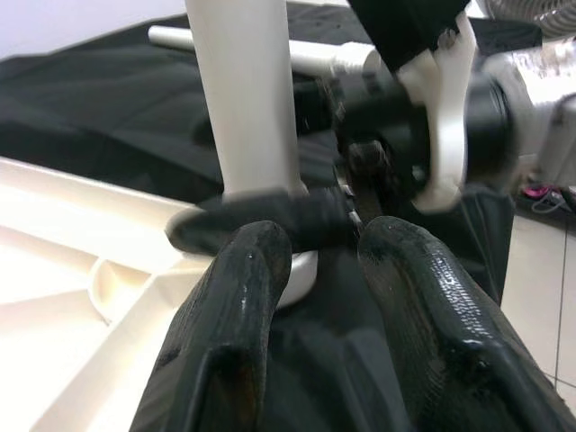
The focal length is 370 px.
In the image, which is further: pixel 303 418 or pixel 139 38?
pixel 139 38

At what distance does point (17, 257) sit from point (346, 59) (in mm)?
342

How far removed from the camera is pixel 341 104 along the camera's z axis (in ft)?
0.480

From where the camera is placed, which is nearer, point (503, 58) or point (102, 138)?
point (503, 58)

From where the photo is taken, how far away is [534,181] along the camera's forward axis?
0.528ft

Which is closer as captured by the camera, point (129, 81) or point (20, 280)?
point (20, 280)

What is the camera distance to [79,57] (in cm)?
46.3

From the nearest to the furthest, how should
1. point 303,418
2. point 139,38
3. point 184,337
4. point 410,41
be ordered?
point 184,337, point 410,41, point 303,418, point 139,38

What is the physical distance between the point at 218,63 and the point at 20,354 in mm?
169

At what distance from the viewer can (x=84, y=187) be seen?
0.225 metres

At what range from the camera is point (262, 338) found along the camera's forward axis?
6.3 cm

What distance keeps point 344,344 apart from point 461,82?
130 millimetres

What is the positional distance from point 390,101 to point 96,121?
30.0 cm

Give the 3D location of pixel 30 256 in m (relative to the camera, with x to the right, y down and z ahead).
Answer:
(-0.158, 0.025, 0.216)

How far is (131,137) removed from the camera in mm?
312

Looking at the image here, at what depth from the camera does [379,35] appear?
0.119 meters

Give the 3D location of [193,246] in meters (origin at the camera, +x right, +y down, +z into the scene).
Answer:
(-0.045, 0.014, 0.165)

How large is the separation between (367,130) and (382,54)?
2.9 cm

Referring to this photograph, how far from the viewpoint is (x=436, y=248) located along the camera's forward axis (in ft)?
0.237

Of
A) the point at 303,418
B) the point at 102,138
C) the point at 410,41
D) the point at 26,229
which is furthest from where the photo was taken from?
the point at 102,138

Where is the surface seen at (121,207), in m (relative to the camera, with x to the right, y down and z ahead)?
(-0.105, -0.005, 0.221)

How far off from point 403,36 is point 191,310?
0.101 metres

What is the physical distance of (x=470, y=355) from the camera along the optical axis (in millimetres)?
55
